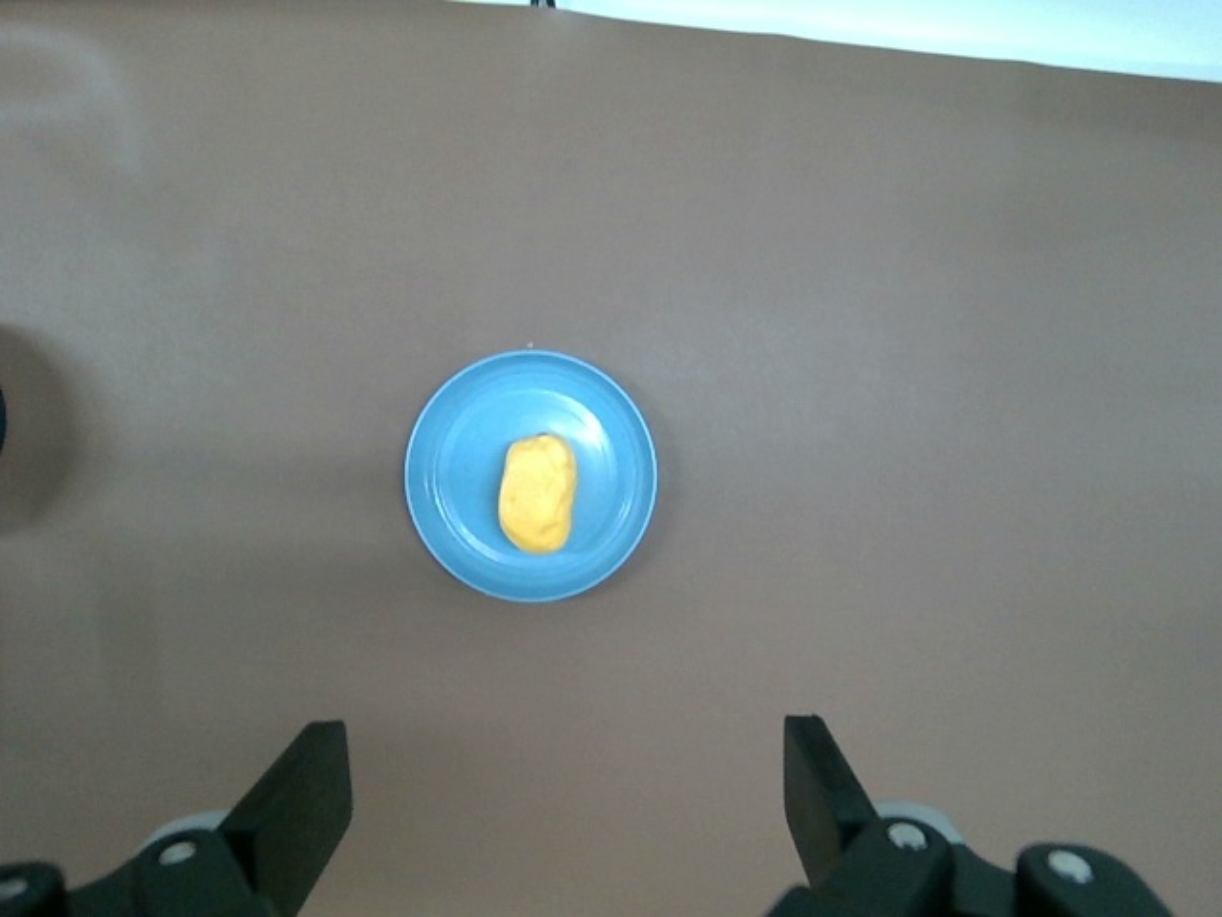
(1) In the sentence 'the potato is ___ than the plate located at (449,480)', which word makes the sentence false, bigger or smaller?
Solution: Bigger.
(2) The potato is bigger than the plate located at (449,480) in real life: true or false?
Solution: False.
